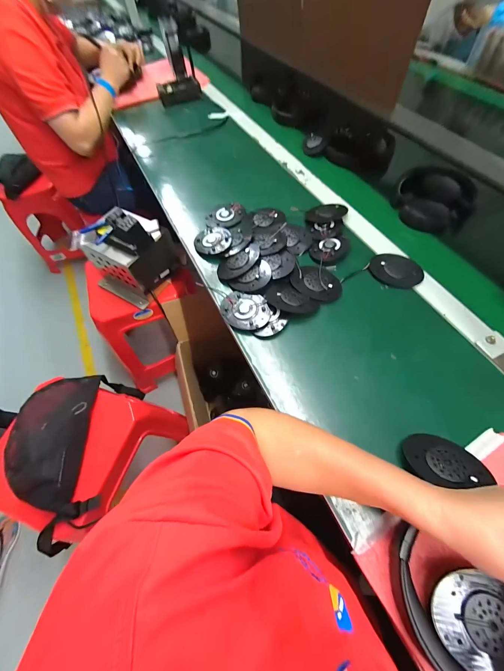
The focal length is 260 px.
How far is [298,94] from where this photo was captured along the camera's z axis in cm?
78.5

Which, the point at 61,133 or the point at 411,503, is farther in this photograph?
the point at 61,133

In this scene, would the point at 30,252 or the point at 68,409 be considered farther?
the point at 30,252

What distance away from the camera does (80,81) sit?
78.8cm

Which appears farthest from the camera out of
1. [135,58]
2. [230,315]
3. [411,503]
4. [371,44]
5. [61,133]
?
[135,58]

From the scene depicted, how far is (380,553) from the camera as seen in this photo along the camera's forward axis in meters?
0.277

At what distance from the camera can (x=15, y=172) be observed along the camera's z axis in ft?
3.511

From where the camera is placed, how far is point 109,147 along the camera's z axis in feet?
2.765

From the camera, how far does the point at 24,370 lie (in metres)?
1.355

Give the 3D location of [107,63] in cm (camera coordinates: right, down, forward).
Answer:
(-41.2, -77.7, 75.4)

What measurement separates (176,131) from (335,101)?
469 mm

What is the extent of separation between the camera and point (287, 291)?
0.432m

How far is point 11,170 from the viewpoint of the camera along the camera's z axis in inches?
41.71

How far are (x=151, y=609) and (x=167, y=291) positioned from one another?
0.781m

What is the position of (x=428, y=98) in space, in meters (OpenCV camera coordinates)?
(0.672, -0.904, 1.008)

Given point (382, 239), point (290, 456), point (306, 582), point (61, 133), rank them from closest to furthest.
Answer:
point (306, 582) → point (290, 456) → point (382, 239) → point (61, 133)

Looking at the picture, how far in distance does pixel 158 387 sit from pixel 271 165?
0.924 m

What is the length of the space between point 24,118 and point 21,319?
3.340 feet

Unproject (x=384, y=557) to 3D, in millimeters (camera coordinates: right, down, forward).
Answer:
(138, 231, 275)

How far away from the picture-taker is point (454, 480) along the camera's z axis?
283mm

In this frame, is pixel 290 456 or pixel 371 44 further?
pixel 371 44

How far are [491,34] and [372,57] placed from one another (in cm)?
41.8

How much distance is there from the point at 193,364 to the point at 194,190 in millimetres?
635
